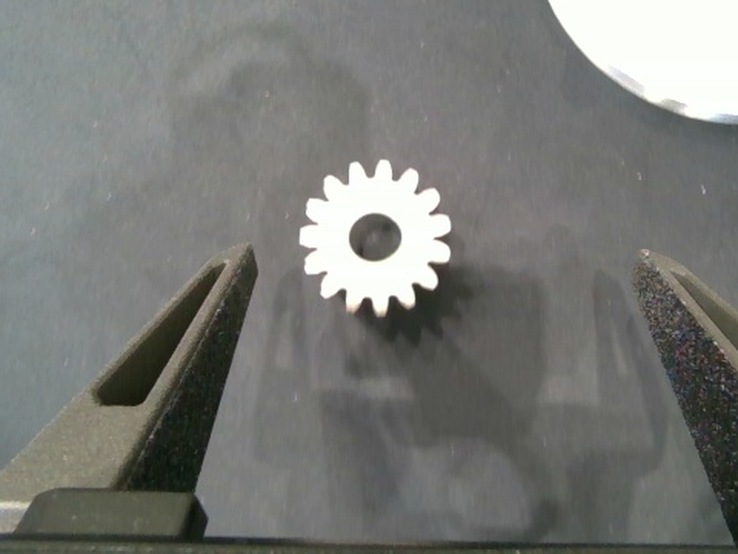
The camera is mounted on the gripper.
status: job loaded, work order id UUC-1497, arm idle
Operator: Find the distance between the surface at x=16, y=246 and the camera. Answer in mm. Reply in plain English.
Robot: The surface at x=16, y=246 is at a depth of 176 mm.
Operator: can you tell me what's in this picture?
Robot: a small white gear with a hole in its middle sits on a dark surface between two gripper fingers, with part of a rounded white object in the top right corner.
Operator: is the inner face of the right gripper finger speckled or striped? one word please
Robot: speckled
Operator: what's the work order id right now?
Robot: the work order id is UUC-1497.
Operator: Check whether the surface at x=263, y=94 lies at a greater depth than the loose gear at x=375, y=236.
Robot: Yes
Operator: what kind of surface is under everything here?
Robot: it's a flat, dark grey surface with some faint smudges and specks.
